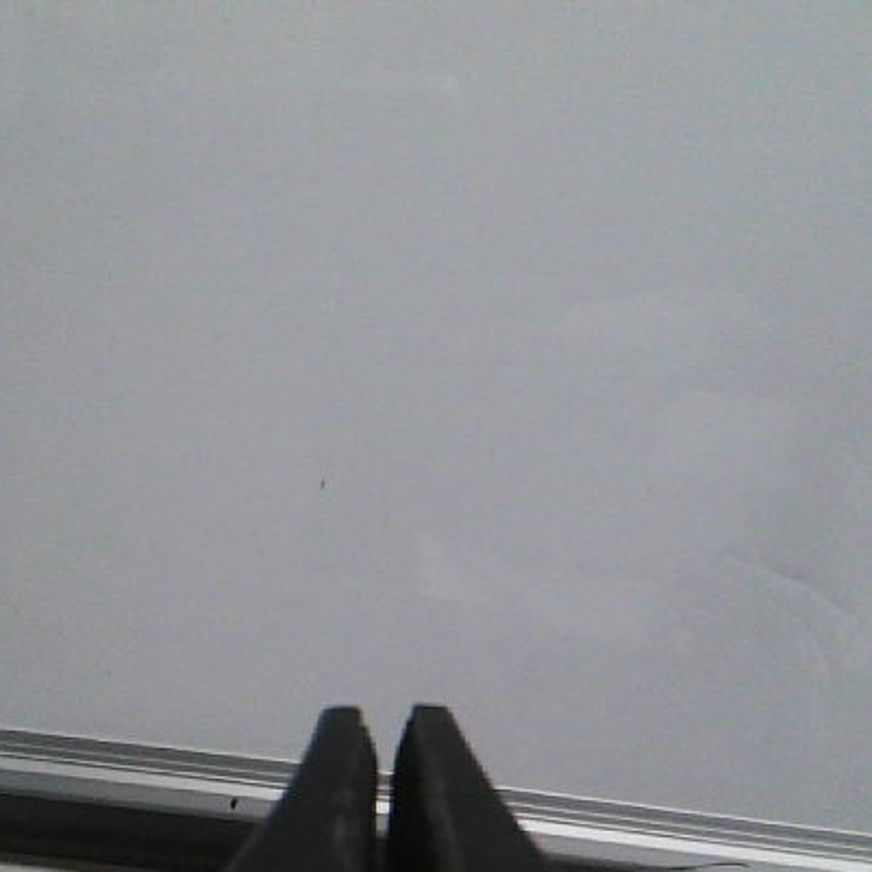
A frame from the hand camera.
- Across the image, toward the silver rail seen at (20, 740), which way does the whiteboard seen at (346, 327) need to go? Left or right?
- left
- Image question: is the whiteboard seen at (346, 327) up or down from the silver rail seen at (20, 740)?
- up
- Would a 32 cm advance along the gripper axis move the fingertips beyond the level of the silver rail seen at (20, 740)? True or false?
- true
